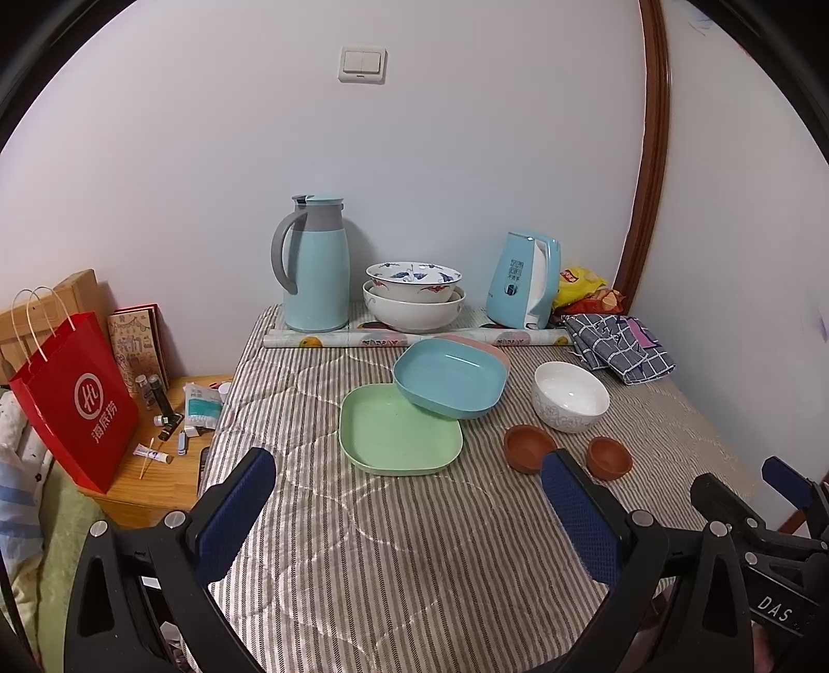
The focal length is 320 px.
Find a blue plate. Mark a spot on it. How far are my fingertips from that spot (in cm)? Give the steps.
Where the fingertips would meet: pixel (409, 442), depth: about 13.1 cm
Blue plate: pixel (449, 378), depth: about 44.0 cm
Ahead = object depth - fingertip depth = 44.0 - 13.1 = 30.9 cm
Right of the fingertips: about 5.6 cm
Down from the fingertips: about -0.9 cm
Distance = sqrt(ahead^2 + right^2 + down^2) = sqrt(30.9^2 + 5.6^2 + (-0.9)^2) = 31.4 cm
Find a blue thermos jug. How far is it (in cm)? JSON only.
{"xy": [316, 264], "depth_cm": 50.1}
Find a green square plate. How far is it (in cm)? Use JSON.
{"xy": [399, 437], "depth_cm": 38.2}
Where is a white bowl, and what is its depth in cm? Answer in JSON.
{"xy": [570, 396], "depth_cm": 45.1}
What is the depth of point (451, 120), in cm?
51.4
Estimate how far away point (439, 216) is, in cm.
62.8
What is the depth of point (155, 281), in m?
0.542
